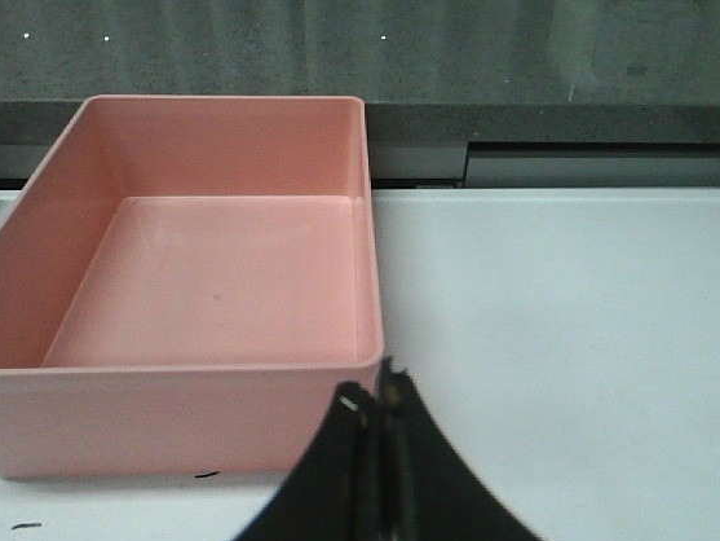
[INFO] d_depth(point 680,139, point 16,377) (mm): 289
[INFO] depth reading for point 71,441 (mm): 357
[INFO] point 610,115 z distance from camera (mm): 589
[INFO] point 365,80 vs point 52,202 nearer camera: point 52,202
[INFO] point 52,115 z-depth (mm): 574
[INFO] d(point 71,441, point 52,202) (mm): 196
